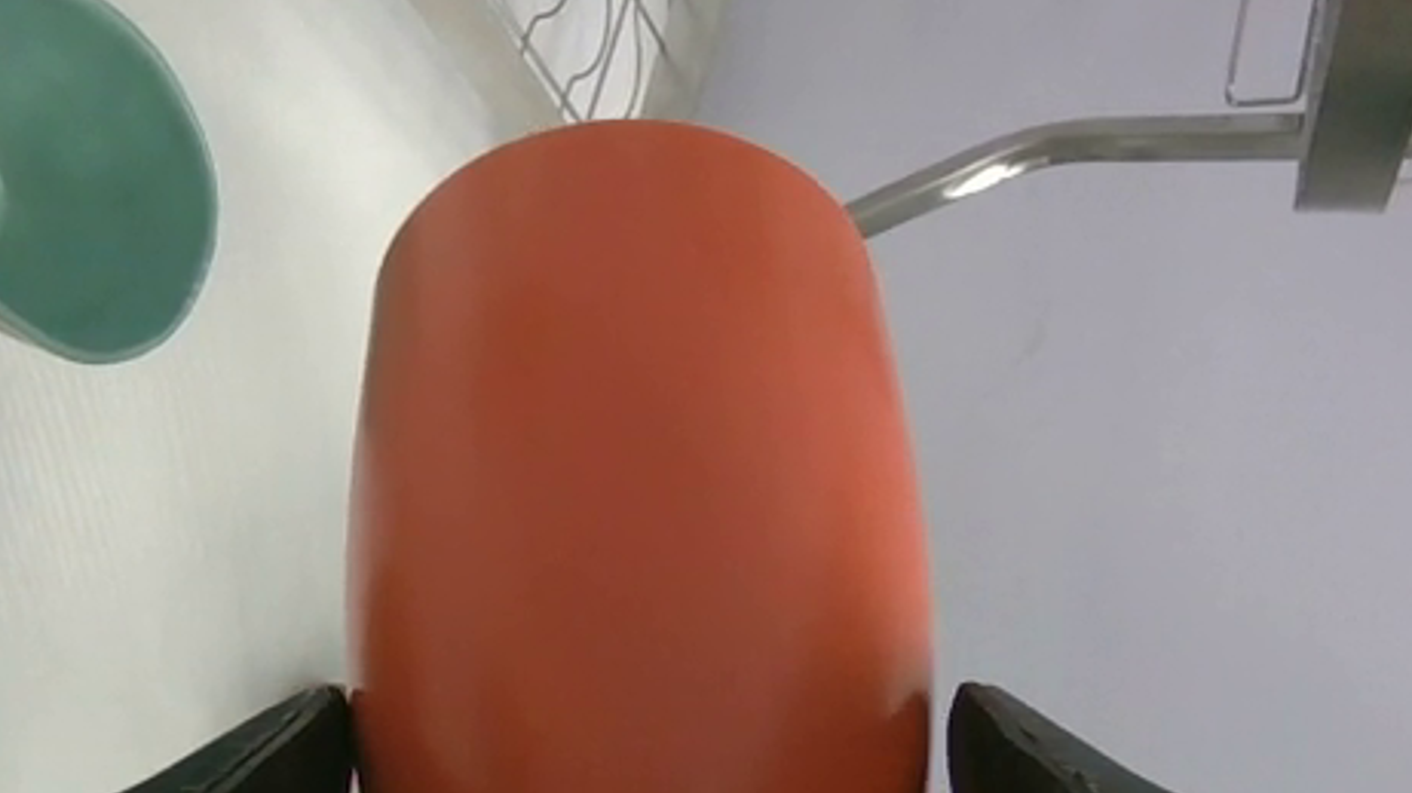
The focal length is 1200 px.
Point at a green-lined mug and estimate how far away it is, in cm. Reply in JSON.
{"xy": [19, 133], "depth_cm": 32.7}
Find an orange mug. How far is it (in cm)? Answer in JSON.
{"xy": [644, 668], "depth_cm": 12.2}
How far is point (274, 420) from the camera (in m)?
0.453
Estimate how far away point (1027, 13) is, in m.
0.679
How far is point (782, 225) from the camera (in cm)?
14.9
